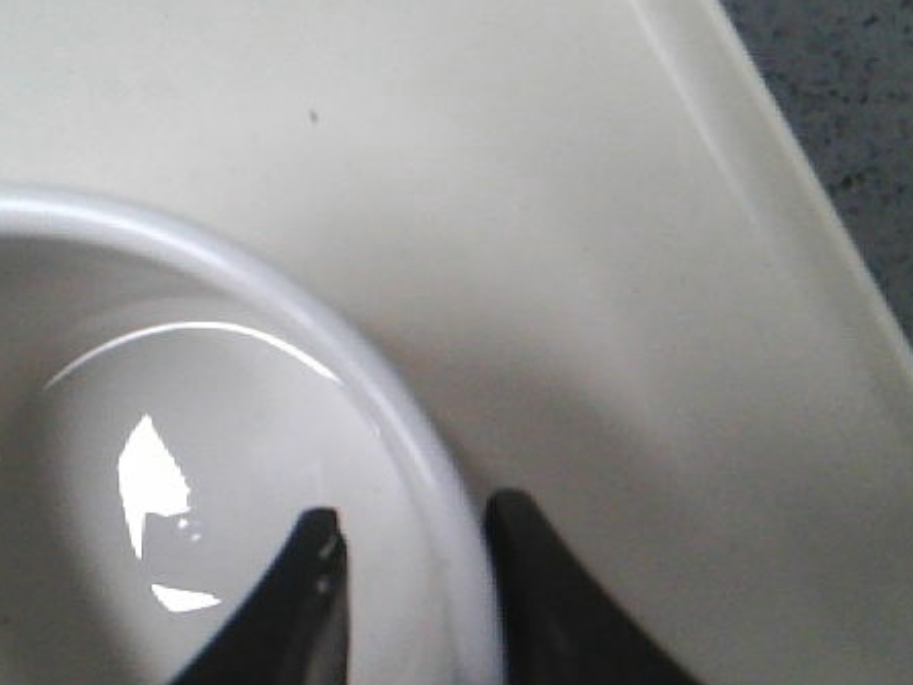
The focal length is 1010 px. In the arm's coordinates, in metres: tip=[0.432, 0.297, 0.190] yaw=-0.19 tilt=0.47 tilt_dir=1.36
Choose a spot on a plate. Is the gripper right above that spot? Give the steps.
Plate: at (440, 70)
Spot straight below the gripper: (433, 579)
Offset right in the image ≈ 0.004 m
Offset up in the image ≈ 0.080 m
Image right, in the arm's axes = (cos(yaw), sin(yaw)) = (cos(-0.19), sin(-0.19)) = (0.982, -0.189)
Image up, in the arm's axes = (-sin(yaw), cos(yaw)) = (0.189, 0.982)
Move = offset right × image right + offset up × image up = 0.004 × (0.982, -0.189) + 0.080 × (0.189, 0.982) = (0.019, 0.078) m
New position = tip + move = (0.432, 0.297) + (0.019, 0.078) = (0.451, 0.375) m
Distance to move = √(0.019² + 0.078²) = 0.080 m
Lined up (within 0.02 m)? 0.080 ≥ 0.02, so no
